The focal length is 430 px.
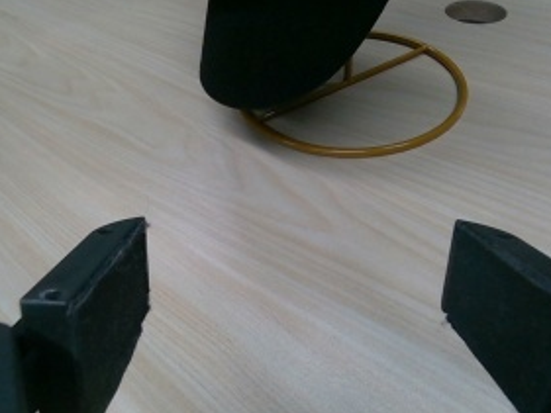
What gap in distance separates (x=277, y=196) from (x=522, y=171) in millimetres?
136

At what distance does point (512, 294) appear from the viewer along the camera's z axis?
0.259ft

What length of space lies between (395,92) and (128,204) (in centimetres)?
19.3

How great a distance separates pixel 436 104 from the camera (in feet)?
0.940

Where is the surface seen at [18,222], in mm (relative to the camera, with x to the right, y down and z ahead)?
(-147, 9, 236)

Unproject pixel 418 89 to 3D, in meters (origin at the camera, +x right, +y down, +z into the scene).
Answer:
(0.099, -0.081, 0.301)

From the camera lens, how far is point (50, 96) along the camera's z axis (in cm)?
32.6

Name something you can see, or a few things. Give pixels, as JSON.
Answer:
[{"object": "gold wire ring stand", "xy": [373, 102]}]

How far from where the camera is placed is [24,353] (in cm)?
6.2

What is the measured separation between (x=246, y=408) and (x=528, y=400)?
4.42 inches

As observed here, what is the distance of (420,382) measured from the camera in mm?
166

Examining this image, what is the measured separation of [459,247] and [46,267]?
200 millimetres

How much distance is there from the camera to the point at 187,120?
293mm

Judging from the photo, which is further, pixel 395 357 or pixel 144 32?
pixel 144 32

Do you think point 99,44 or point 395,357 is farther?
point 99,44

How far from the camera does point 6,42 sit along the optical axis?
1.322 ft

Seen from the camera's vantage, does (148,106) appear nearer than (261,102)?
No

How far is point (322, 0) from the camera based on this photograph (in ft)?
0.634
